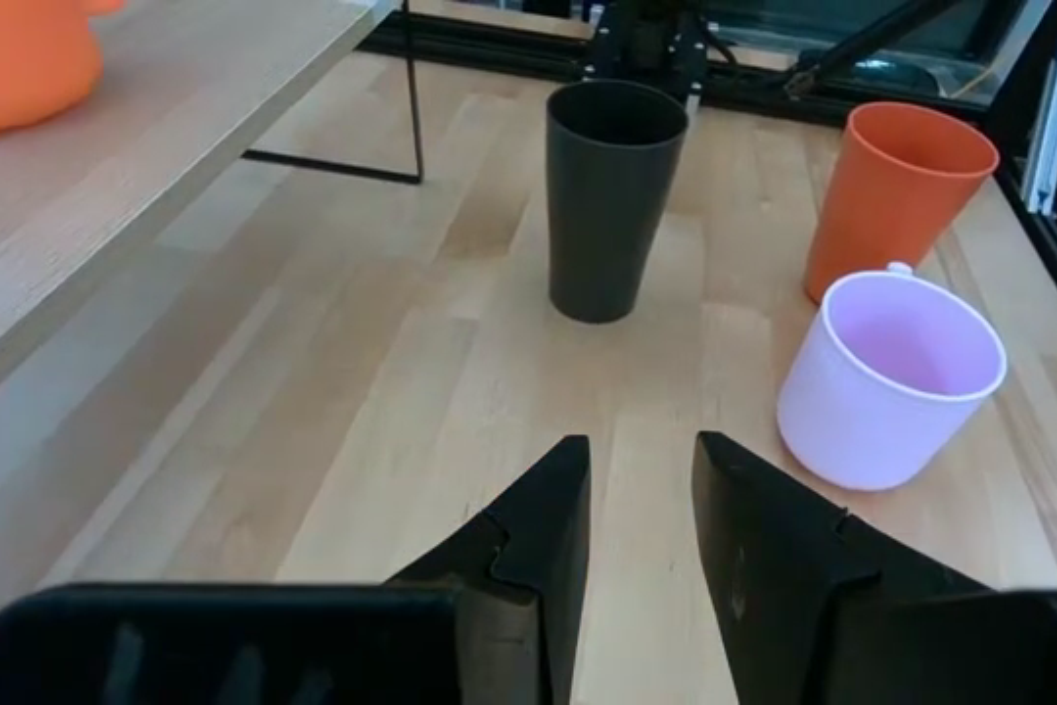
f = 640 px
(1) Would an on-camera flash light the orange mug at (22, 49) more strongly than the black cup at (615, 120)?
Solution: yes
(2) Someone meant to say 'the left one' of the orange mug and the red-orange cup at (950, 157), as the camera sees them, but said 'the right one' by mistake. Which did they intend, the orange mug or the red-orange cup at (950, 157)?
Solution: the orange mug
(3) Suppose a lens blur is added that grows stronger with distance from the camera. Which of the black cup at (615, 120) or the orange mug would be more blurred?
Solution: the black cup
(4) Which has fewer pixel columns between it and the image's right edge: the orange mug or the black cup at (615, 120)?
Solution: the black cup
